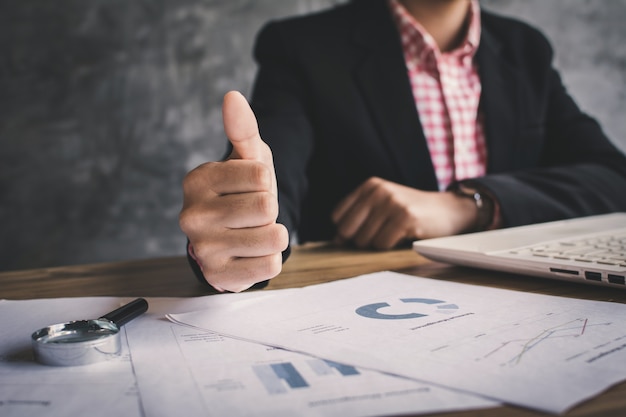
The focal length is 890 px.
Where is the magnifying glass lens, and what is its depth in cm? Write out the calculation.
Pixel: (77, 332)
Edges: (36, 337), (116, 328)
Size in pixels = sqrt((116 - 36)^2 + (337 - 328)^2) = 81 px
Real size ≈ 6.4 cm
Depth = focal length * real size / size in pixels = 890 * 6.4 / 81 = 70.3 cm
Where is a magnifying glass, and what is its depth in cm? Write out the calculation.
Pixel: (85, 337)
Edges: (35, 356), (147, 309)
Size in pixels = sqrt((147 - 35)^2 + (356 - 309)^2) = 121 px
Real size ≈ 9.2 cm
Depth = focal length * real size / size in pixels = 890 * 9.2 / 121 = 67.7 cm
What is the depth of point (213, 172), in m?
0.87
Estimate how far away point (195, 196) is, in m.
0.88
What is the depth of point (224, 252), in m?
0.86
